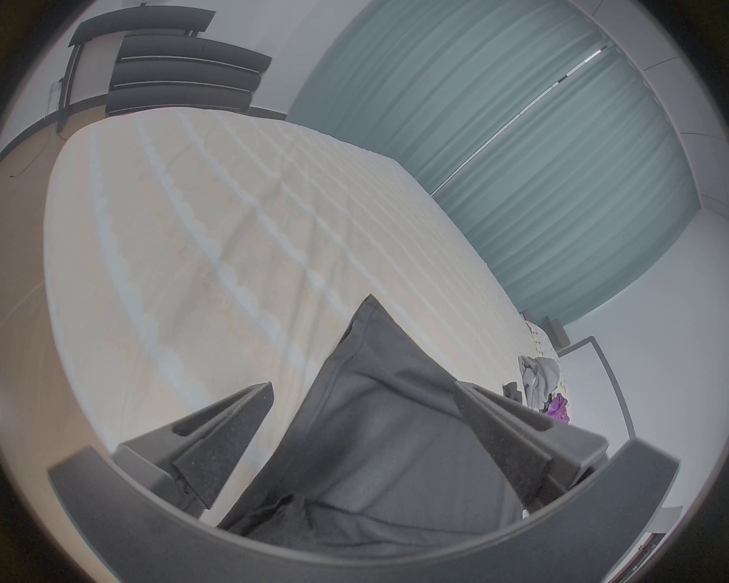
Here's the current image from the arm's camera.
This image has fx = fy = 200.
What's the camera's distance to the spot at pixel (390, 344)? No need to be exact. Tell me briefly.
The depth of the spot at pixel (390, 344) is 21 cm.
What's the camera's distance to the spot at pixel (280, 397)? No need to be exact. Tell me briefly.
The depth of the spot at pixel (280, 397) is 13 cm.
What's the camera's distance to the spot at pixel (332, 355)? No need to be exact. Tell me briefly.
The depth of the spot at pixel (332, 355) is 17 cm.
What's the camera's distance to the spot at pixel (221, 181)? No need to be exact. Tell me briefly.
The depth of the spot at pixel (221, 181) is 19 cm.
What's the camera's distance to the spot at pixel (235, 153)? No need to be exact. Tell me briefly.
The depth of the spot at pixel (235, 153) is 23 cm.
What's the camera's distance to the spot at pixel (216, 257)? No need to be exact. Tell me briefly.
The depth of the spot at pixel (216, 257) is 15 cm.
